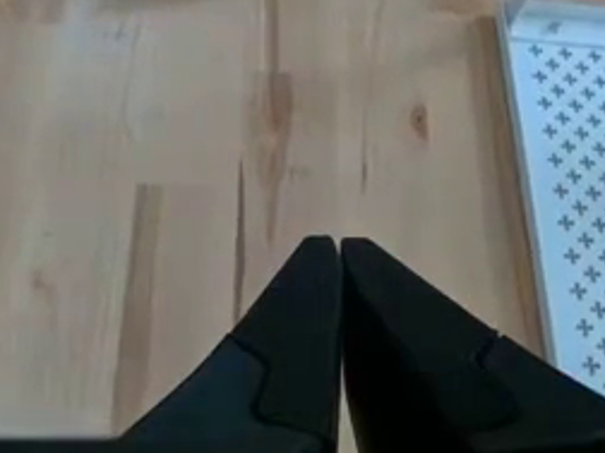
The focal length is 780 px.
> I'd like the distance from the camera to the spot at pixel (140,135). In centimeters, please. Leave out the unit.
34.1
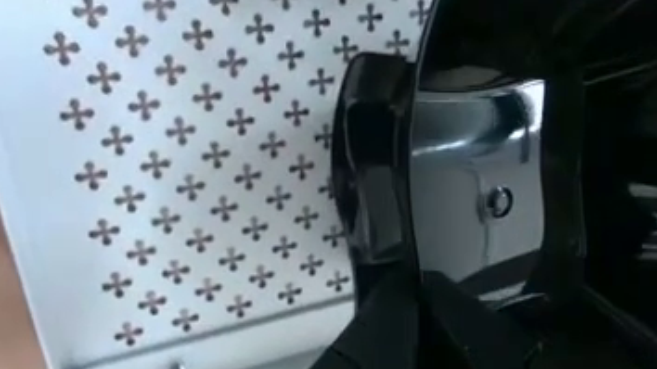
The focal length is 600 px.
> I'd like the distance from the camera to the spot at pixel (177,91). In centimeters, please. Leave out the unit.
15.9
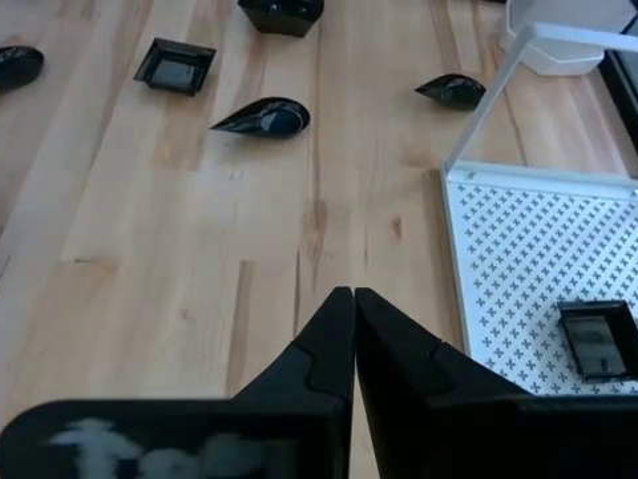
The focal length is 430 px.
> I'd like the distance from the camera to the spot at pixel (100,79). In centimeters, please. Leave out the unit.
41.0
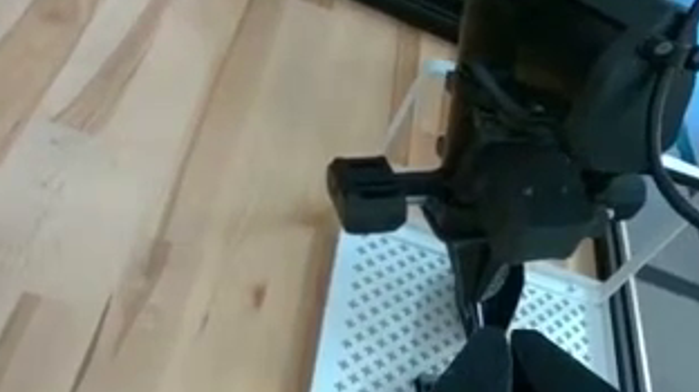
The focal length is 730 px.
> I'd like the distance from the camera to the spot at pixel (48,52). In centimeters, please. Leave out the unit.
55.7
